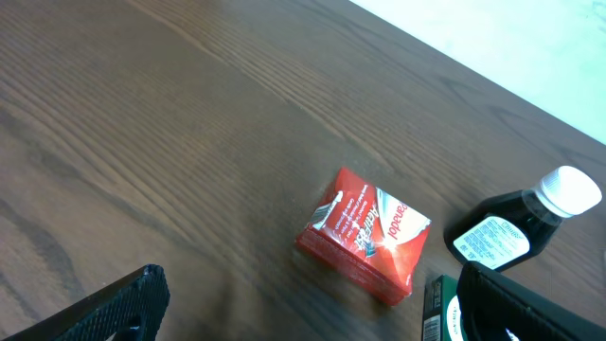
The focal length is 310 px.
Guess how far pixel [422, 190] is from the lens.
about 31.2 centimeters
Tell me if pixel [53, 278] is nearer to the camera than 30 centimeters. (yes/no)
yes
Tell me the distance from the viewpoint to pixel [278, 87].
about 34.8 centimeters
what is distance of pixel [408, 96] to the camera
about 41.7 centimeters
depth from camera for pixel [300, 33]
about 43.9 centimeters
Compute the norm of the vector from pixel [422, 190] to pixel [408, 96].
about 16.3 centimeters
